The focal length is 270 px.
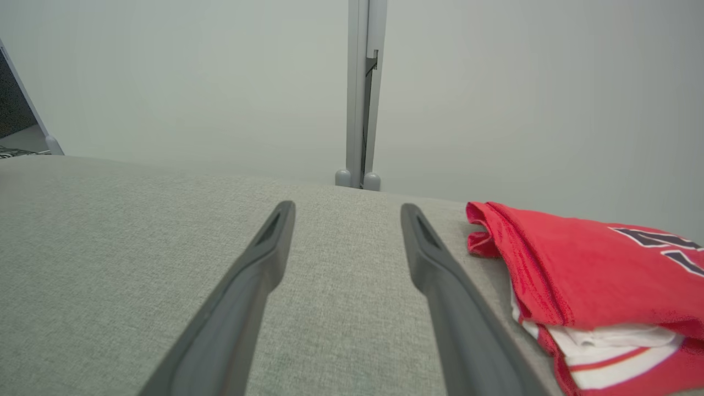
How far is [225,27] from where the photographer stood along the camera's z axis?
523 mm

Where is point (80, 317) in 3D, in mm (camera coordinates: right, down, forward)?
(-184, 84, 173)

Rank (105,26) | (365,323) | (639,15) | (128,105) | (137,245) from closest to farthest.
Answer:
(365,323)
(137,245)
(639,15)
(105,26)
(128,105)

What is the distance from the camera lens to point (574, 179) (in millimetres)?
531

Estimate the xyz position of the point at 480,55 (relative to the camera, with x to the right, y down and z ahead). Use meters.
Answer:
(0.226, -0.243, 0.459)

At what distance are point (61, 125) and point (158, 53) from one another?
1.617 ft

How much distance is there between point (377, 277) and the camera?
0.701 ft

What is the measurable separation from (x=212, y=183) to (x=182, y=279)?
6.75 inches

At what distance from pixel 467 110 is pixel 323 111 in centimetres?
28.8

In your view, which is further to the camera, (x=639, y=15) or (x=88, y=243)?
(x=639, y=15)

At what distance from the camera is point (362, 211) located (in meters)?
0.302

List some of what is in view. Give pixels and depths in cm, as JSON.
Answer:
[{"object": "folded red garment", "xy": [593, 258], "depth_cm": 20.1}]

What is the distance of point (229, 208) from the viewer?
0.291 m

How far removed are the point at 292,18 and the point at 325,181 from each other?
0.344 metres

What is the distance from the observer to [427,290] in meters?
0.081

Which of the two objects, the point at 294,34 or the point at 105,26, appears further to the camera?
the point at 105,26

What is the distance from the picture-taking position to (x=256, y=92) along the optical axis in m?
0.581

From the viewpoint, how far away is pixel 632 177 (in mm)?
500
